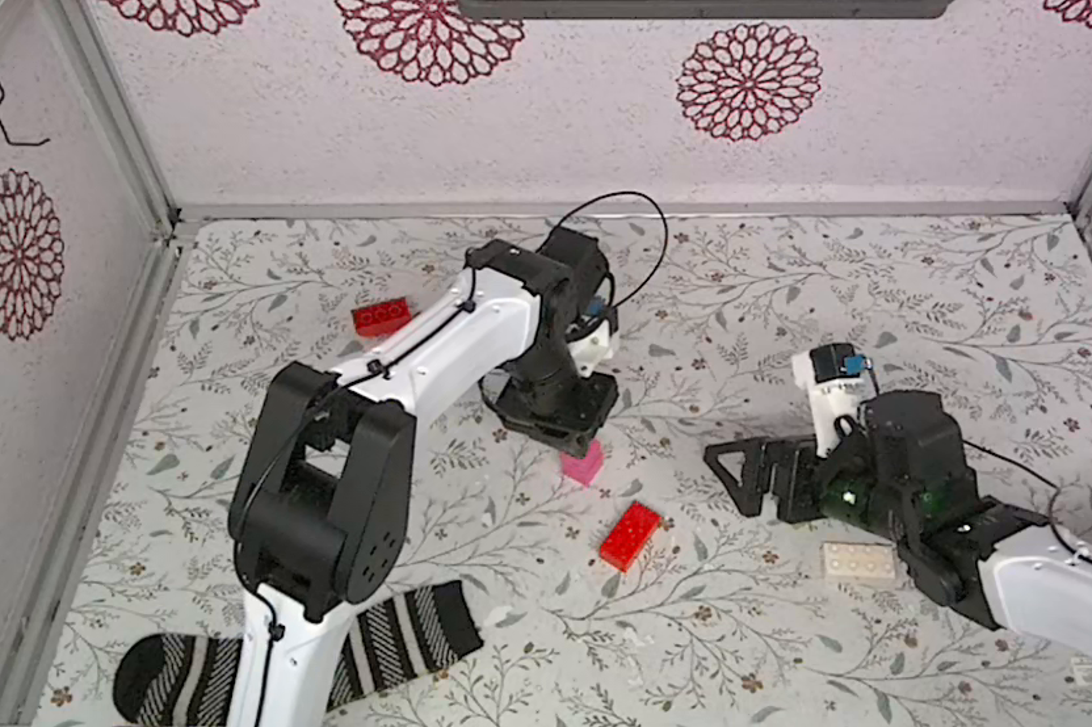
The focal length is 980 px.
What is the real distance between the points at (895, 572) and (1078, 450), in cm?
26.3
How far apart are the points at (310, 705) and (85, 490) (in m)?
0.52
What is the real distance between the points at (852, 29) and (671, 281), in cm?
35.1
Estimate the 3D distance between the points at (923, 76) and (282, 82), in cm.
74.7
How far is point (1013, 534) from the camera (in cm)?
65.2
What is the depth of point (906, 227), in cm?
123.3
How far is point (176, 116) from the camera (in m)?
1.16
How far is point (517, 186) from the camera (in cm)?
125.8
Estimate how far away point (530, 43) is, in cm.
110.0
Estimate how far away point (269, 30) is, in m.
1.08
